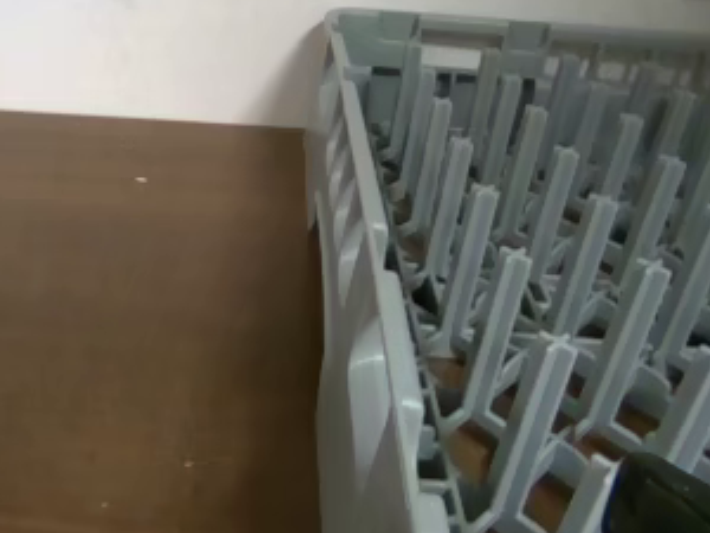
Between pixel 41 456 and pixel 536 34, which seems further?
pixel 536 34

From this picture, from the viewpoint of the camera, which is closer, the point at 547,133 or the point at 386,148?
the point at 386,148

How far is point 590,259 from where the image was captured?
387mm

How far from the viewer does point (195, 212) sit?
488mm

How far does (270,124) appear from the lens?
2.025 feet

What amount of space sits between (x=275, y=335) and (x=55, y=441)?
4.90 inches

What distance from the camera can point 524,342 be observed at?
40.9cm

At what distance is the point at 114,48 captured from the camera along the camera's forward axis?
56.4cm

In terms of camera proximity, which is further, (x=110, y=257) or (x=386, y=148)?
(x=386, y=148)

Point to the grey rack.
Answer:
[611,328]

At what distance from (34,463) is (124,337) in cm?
8.7

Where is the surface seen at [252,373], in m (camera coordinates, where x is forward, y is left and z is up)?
(0.371, 0.050, -0.051)

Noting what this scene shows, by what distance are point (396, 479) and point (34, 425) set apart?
0.189 meters

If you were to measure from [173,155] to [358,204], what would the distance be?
0.911 ft

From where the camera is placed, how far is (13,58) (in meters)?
0.555

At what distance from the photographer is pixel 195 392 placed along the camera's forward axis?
0.354 metres

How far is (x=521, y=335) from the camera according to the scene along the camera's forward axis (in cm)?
41.2

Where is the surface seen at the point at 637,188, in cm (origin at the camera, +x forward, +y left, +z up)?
(58.2, -19.7, 5.7)
